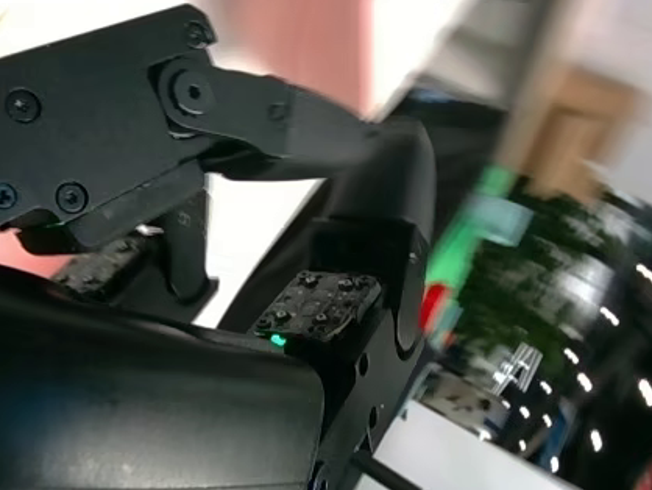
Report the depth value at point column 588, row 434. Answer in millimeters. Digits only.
4107

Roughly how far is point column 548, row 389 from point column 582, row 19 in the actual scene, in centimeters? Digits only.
284.7

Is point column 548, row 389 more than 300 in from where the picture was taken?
No

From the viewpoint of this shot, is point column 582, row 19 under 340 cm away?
Yes

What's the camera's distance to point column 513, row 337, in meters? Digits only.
3.950

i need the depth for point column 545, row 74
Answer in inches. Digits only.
74.3

